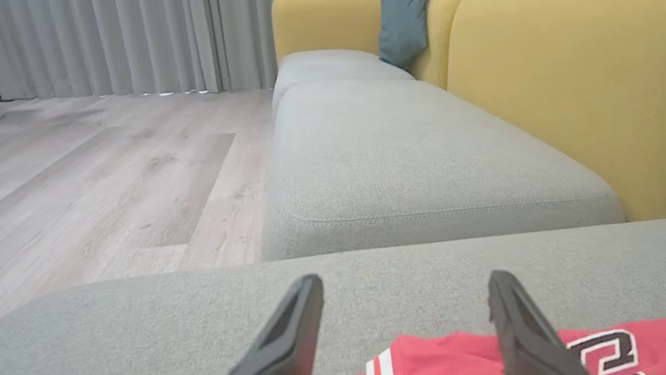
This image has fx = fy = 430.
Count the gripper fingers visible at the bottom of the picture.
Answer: There are two gripper fingers.
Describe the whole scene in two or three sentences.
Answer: A sofa with light grey seats and yellow backrests stretches away across a room with a pale wood-look floor, and grey curtains hang at the back. A dark teal cushion rests against the far end of the backrest. In the foreground, two gripper fingers reach over the grey seat, where a red cloth with white and black markings lies.
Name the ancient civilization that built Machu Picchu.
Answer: The Inca
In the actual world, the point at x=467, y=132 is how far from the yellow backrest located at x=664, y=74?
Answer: 0.34 m
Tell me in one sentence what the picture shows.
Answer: It shows a gripper's view over a grey and yellow sofa, with a piece of red fabric lying on the nearest seat.
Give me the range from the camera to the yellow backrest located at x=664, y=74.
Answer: 0.59 m
